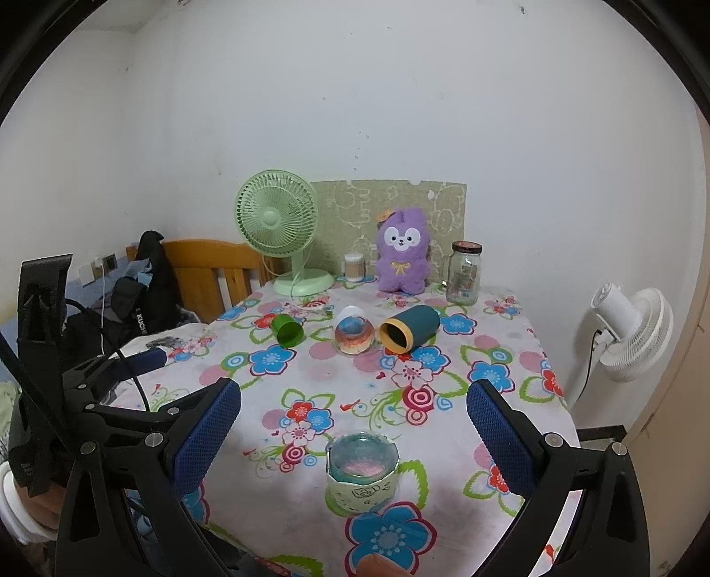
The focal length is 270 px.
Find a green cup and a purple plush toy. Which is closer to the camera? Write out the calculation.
Green cup: pixel (287, 329), depth ≈ 49.5 cm
Purple plush toy: pixel (403, 237), depth ≈ 66.7 cm
Depths: 49.5 < 66.7
Answer: green cup
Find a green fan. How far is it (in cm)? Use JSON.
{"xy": [277, 205], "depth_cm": 57.8}
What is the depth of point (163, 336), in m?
0.691
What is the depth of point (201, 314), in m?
1.064
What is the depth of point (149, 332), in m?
0.867
